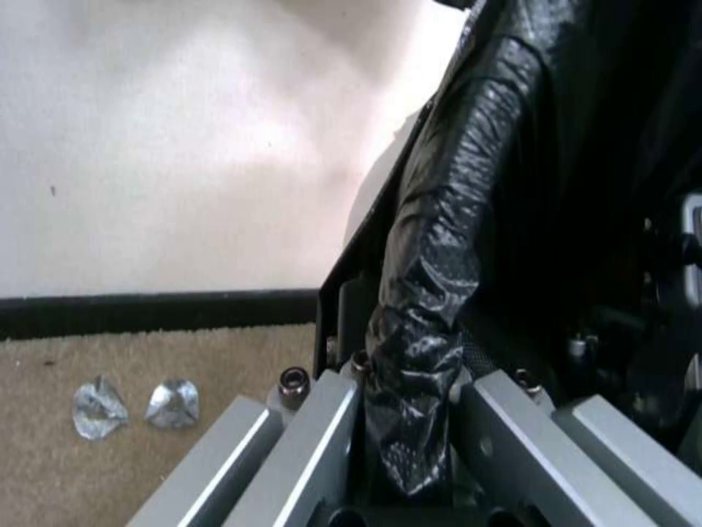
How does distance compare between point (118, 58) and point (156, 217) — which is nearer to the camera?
point (118, 58)

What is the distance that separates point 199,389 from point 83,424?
12.3 cm

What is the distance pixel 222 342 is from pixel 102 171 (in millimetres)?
226

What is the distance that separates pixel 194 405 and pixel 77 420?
0.120 meters

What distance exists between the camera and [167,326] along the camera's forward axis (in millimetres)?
478

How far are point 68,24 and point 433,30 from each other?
1.080ft

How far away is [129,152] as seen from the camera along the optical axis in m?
0.349

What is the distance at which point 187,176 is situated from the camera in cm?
37.9

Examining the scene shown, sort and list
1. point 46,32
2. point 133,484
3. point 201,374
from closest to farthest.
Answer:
1. point 46,32
2. point 133,484
3. point 201,374

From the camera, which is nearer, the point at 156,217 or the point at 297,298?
the point at 156,217

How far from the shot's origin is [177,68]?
0.324 metres

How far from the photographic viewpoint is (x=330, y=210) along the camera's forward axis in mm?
460

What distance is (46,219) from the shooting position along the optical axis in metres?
0.360

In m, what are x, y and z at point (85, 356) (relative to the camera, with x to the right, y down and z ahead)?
(-0.329, 0.087, 0.438)

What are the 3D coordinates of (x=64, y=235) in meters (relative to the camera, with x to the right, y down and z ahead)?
(-0.302, -0.022, 0.374)

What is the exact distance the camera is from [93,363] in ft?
1.433

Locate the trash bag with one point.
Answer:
(453, 242)

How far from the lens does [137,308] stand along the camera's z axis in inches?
17.64
